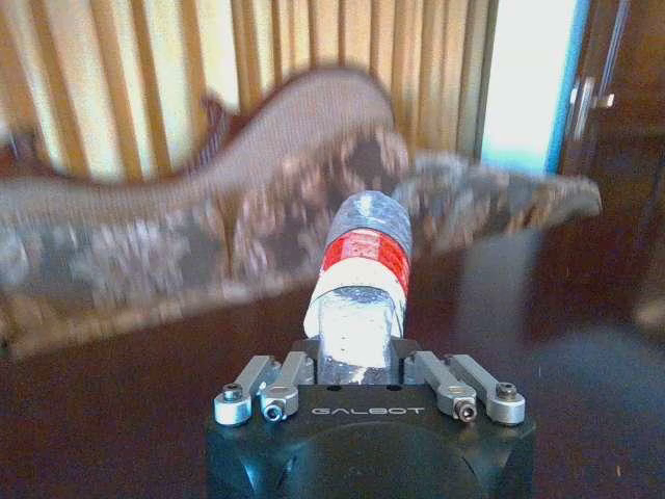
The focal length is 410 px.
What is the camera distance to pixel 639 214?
66.5cm

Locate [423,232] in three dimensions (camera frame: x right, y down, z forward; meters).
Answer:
(0.278, -0.068, 1.281)

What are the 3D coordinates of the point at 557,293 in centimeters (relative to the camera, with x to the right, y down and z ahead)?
(23.3, 4.2, 42.6)

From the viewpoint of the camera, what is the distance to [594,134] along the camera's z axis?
74.10 inches

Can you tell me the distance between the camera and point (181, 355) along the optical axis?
0.335 metres

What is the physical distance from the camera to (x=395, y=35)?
2303 millimetres

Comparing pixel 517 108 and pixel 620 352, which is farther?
pixel 517 108

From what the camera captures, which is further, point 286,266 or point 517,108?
point 517,108

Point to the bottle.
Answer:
(361, 265)

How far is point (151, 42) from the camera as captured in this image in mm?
1721

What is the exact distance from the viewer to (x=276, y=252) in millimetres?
1347

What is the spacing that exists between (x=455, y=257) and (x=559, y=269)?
0.118 m

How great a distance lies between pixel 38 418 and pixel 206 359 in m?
0.114

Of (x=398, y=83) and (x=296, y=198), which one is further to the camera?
(x=398, y=83)

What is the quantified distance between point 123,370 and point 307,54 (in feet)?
6.896

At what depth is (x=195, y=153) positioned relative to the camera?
1471mm

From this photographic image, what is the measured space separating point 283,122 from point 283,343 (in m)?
1.323

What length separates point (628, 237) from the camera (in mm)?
574
